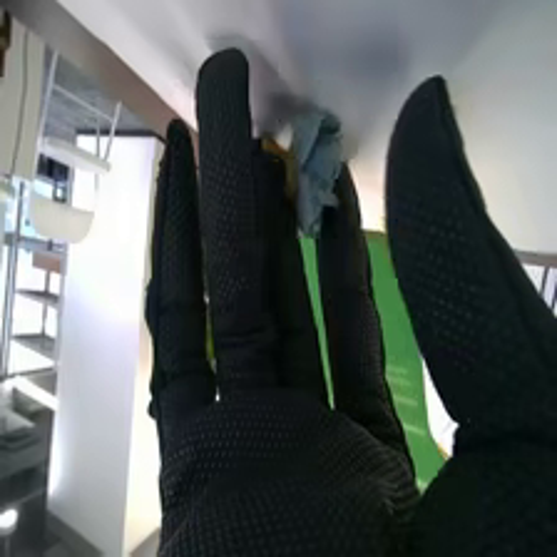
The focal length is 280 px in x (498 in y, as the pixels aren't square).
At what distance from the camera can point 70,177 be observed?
324.5cm

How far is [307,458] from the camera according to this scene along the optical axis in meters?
0.07

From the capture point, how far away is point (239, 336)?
3.39 inches

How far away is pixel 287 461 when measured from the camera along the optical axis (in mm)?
75

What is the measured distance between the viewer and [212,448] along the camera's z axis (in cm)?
7.7

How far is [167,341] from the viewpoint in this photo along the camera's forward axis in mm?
97

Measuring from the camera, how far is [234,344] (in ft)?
0.28
